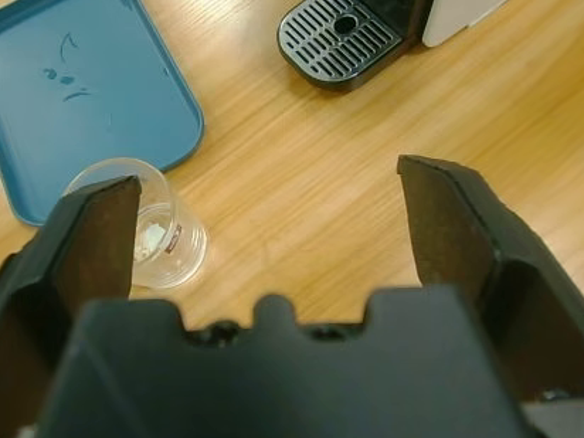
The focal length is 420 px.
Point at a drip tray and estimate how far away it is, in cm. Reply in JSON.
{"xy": [332, 38], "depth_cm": 33.2}
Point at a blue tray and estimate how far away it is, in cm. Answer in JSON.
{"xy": [80, 85], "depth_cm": 37.6}
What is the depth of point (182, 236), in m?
0.26
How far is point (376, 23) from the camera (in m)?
0.33
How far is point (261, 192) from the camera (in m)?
0.33
